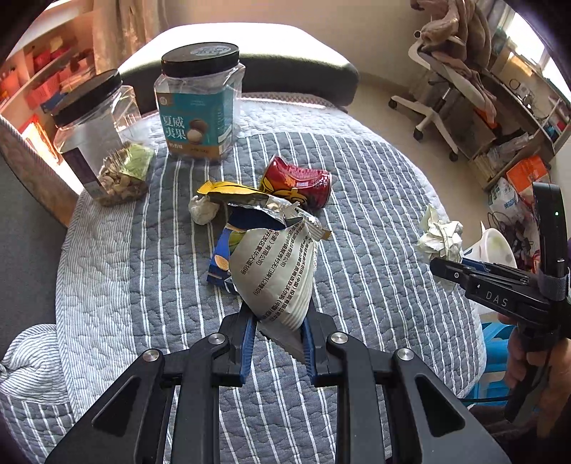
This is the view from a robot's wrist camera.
The depth of the surface at (399, 351) is 6.5 centimetres.
In this image, the depth of the surface at (193, 287) is roughly 21.5 centimetres.
The surface at (288, 148) lies at roughly 31.3 centimetres from the camera.
The z-distance from the camera to the surface at (401, 312) is 23.9 centimetres.
Between the surface at (256, 62) and the surface at (309, 253), the greater distance from the camera belongs to the surface at (256, 62).
Looking through the camera, the surface at (316, 129) is about 34.9 centimetres away.
Between the surface at (309, 253) and the surface at (399, 351), the distance is 6.0 centimetres.
